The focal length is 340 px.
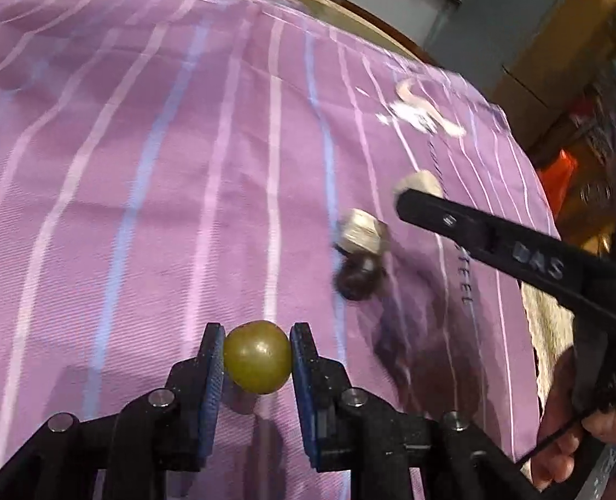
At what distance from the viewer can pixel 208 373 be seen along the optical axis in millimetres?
85

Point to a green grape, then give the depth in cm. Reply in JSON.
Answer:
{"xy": [257, 357], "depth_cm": 10.3}

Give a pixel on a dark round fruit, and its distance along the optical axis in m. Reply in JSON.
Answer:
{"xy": [361, 279], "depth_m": 0.193}

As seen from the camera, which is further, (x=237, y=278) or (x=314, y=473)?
(x=237, y=278)

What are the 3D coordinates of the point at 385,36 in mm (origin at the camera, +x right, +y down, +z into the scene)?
(193, -473, 632)

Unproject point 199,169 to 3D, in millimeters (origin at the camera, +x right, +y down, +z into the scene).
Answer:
(-68, -52, 203)

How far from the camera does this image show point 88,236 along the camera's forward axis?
15.2 centimetres

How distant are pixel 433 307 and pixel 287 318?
4.57 inches

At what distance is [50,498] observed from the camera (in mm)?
34

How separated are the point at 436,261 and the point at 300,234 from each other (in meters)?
0.118

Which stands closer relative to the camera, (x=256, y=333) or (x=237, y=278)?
(x=256, y=333)

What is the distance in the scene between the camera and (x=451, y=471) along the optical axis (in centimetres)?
5.3

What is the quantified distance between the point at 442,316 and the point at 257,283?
0.465 feet

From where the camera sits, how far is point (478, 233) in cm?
11.3

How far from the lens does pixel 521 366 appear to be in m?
0.256

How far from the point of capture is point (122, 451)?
51 millimetres

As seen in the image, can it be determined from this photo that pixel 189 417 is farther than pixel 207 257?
No

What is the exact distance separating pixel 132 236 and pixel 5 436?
0.423 ft

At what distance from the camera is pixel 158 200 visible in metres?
0.181
